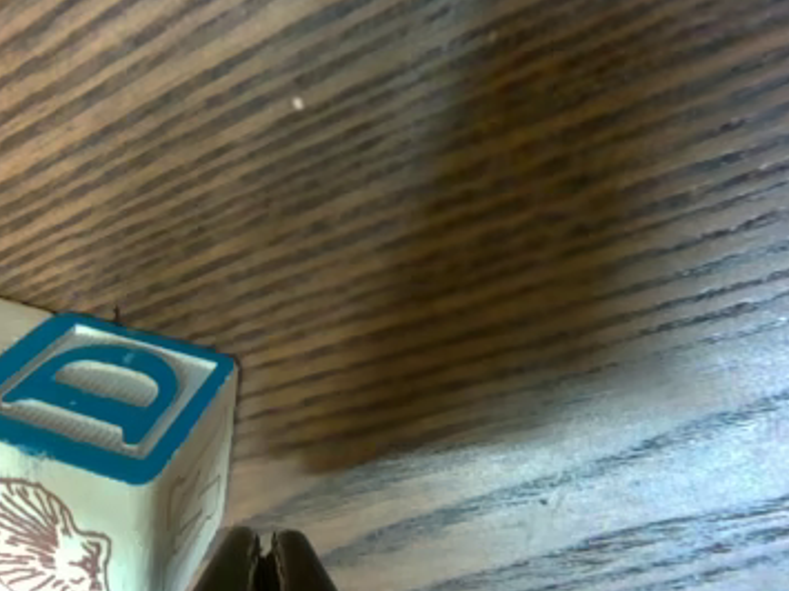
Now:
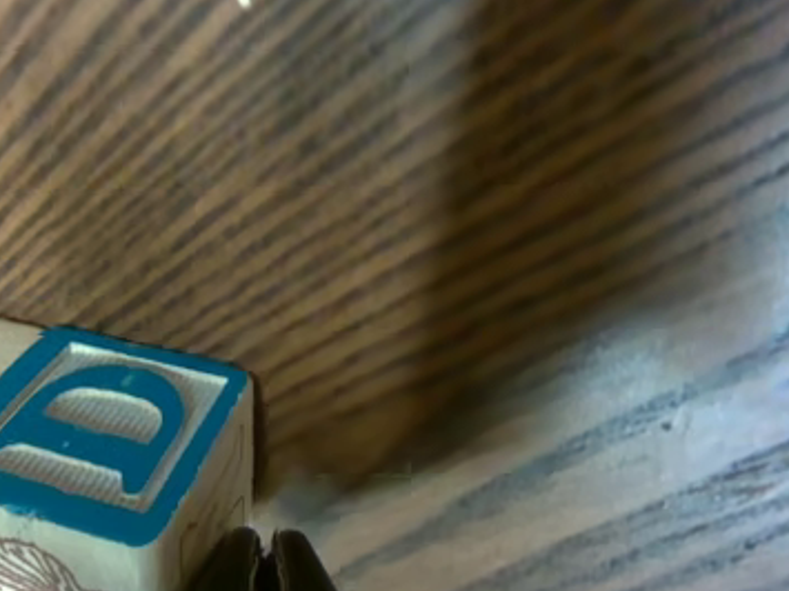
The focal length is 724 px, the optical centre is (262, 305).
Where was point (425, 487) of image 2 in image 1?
[343, 519]
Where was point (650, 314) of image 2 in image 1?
[549, 412]
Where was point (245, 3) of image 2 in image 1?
[298, 107]
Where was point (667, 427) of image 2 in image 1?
[544, 502]
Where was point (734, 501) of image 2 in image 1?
[581, 569]
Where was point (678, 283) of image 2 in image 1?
[574, 393]
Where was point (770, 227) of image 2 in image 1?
[644, 366]
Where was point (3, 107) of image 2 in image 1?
[64, 129]
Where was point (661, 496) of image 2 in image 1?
[527, 557]
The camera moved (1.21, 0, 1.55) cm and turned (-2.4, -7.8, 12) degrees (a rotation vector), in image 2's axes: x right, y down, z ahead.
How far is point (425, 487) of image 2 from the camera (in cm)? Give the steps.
Same point in image 1: (343, 519)
Lens distortion: small
Without the rotation = (343, 519) rotated by (2.4, 7.8, -12) degrees = (484, 460)
Parallax in x = 484 - 425 = 59 px
Pixels from centre = 484 - 262 = 222 px
Depth = (focal length * move right - pixels from centre * move ahead) / parallax = (724 * 1.21 - 222 * 1.55) / 59 = (876.04 - 344.1) / 59 = 531.94 / 59 = 9.0 cm
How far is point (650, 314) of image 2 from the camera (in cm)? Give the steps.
Same point in image 1: (549, 412)
Lens distortion: small
Without the rotation = (549, 412) rotated by (2.4, 7.8, -12) degrees = (683, 311)
Parallax in x = 683 - 650 = 33 px
Pixels from centre = 683 - 262 = 421 px
Depth = (focal length * move right - pixels from centre * move ahead) / parallax = (724 * 1.21 - 421 * 1.55) / 33 = (876.04 - 652.55) / 33 = 223.49 / 33 = 6.8 cm
